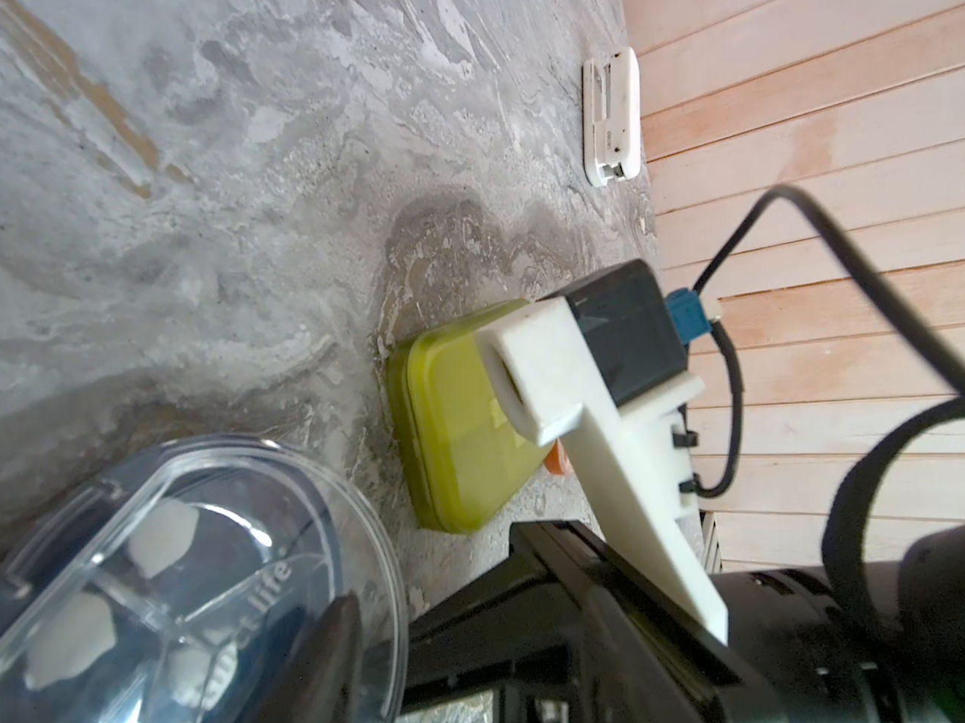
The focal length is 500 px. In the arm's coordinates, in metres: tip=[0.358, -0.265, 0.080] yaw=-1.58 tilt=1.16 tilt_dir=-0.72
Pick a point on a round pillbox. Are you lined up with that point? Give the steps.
Round pillbox: at (169, 608)
Going straight down, the gripper lands at: (309, 589)
Offset right in the picture ≈ -0.030 m
Offset up in the picture ≈ 0.000 m
Picture right, in the arm's axes = (cos(yaw), sin(yaw)) = (cos(-1.58), sin(-1.58)) = (-0.009, -1.000)
Picture up, in the arm's axes = (-sin(yaw), cos(yaw)) = (1.000, -0.009)
Move = offset right × picture right + offset up × picture up = -0.030 × (-0.009, -1.000) + 0.000 × (1.000, -0.009) = (0.000, 0.030) m
Target = tip + move = (0.358, -0.265) + (0.000, 0.030) = (0.358, -0.235) m
Length of the move = √(0.000² + 0.030²) = 0.030 m
Lined up (within 0.02 m)? 0.030 ≥ 0.02, so no
